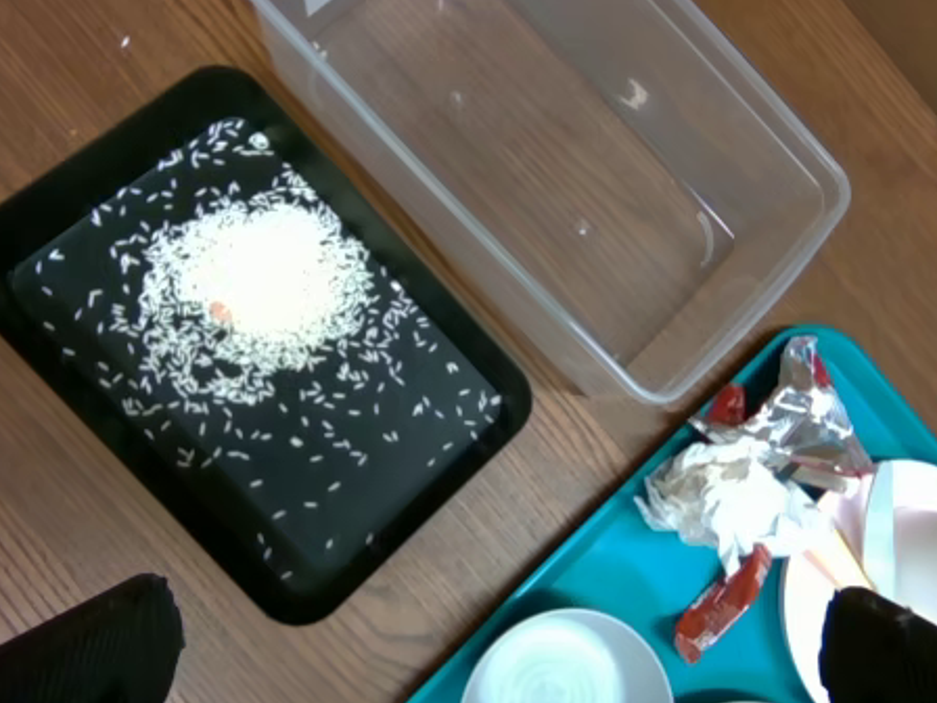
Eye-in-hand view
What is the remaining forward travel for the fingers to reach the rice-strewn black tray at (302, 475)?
255 millimeters from the fingertips.
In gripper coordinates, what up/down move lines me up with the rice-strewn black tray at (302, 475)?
It's 155 millimeters down.
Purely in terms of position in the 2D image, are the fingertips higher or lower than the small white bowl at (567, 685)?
In the 2D image, the fingertips appear higher than the small white bowl at (567, 685).
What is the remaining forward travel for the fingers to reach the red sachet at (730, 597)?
243 millimeters from the fingertips.
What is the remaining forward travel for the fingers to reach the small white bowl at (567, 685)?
210 millimeters from the fingertips.
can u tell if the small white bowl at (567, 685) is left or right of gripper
Hmm, right.
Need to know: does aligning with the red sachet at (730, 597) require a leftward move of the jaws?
No.
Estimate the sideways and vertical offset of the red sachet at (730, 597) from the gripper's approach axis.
You'd move 141 millimeters right and 236 millimeters down.
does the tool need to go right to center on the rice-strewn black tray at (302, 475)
No.
